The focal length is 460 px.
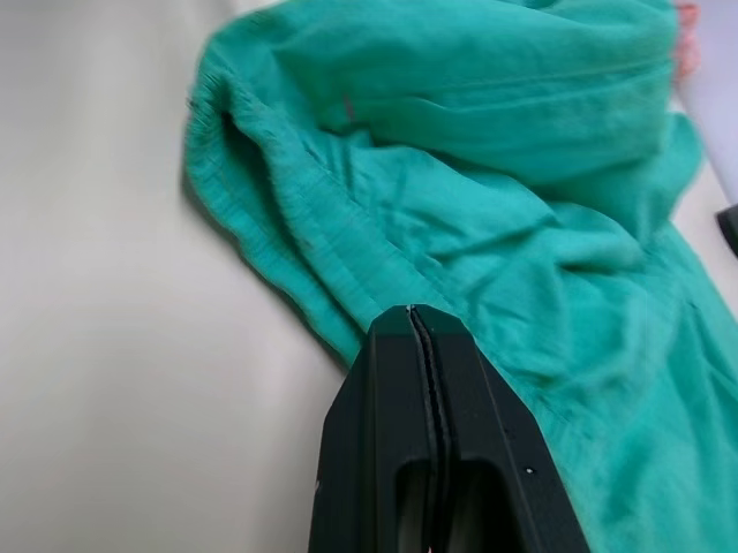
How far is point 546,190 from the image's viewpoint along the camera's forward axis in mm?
147

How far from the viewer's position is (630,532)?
0.124 metres

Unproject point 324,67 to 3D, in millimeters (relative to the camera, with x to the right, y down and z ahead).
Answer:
(-10, -54, 117)

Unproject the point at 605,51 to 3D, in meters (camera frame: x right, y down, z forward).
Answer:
(0.067, -0.063, 0.125)

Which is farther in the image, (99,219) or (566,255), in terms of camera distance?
(566,255)

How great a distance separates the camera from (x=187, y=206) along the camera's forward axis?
0.111m

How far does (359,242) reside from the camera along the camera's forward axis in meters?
0.112

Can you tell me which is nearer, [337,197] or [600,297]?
[337,197]

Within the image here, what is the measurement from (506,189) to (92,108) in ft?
0.370

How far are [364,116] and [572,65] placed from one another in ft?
0.191

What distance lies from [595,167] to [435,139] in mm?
58

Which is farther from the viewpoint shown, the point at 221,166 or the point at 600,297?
the point at 600,297

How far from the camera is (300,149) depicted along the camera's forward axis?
112mm

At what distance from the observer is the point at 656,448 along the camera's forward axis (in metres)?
0.145

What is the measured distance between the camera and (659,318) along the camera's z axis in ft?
0.545

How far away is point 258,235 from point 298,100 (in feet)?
0.132

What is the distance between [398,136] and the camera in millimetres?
131

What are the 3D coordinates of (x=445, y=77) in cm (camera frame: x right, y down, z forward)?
(2.2, -5.3, 12.0)

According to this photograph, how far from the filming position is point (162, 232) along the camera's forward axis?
106 millimetres

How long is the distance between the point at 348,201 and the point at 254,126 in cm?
2.9

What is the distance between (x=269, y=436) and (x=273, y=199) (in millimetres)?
56
